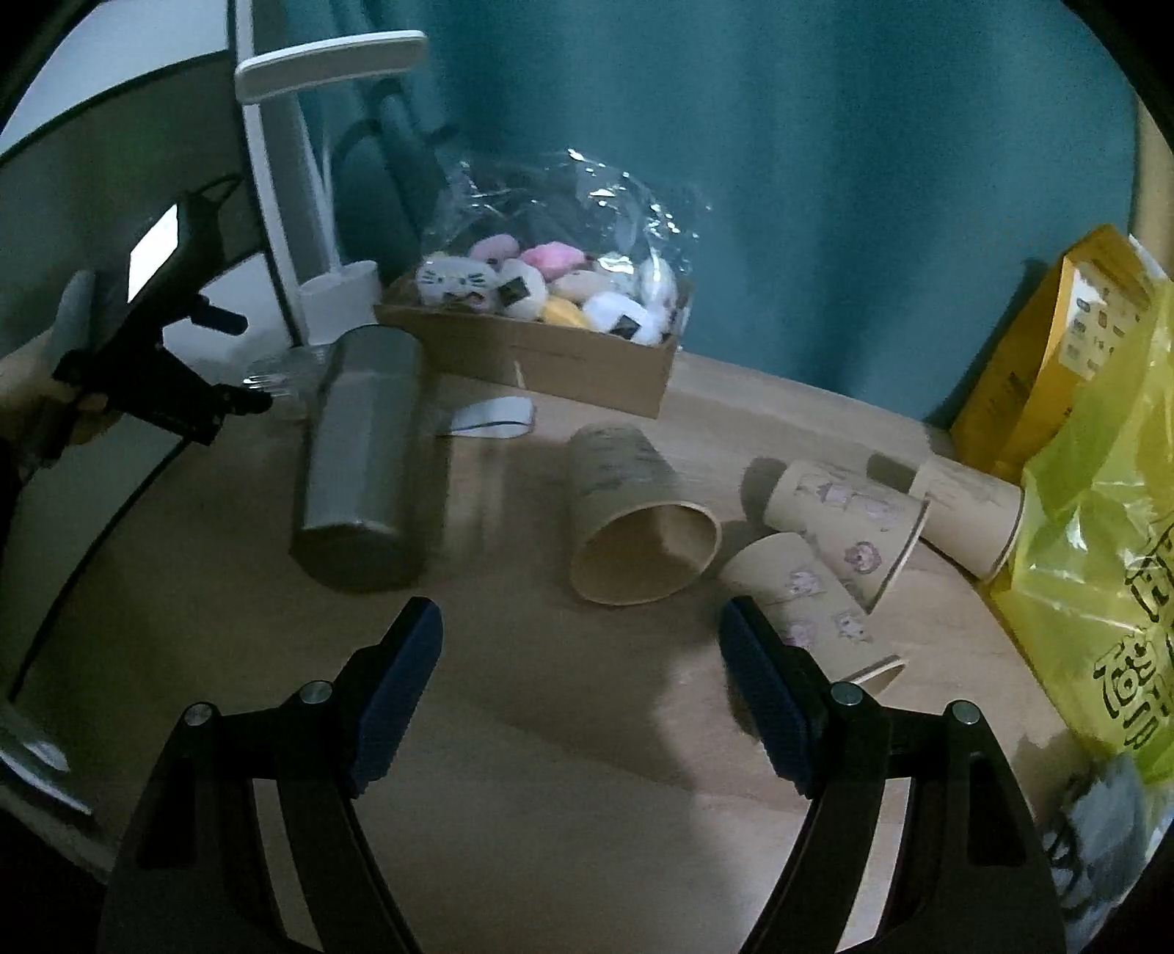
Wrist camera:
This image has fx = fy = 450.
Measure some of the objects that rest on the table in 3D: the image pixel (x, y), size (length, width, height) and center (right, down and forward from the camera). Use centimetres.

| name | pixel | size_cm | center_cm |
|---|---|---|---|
| paper cup | [638, 537] | [7.1, 7.1, 6.7] | [2.7, 1.6, 22.6] |

